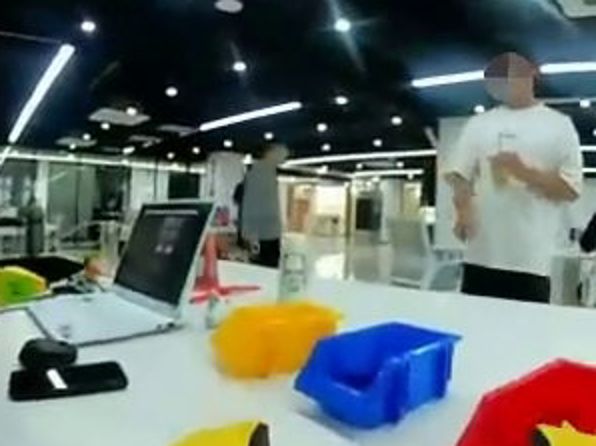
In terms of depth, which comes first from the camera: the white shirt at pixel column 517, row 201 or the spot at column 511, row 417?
spot at column 511, row 417

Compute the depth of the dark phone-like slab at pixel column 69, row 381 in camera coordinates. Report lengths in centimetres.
45.6

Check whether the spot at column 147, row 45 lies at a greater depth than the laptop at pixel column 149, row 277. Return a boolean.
True

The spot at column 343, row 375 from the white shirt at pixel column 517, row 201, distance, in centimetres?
116.8

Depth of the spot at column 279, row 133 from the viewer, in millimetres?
5346

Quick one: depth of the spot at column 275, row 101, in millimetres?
5247

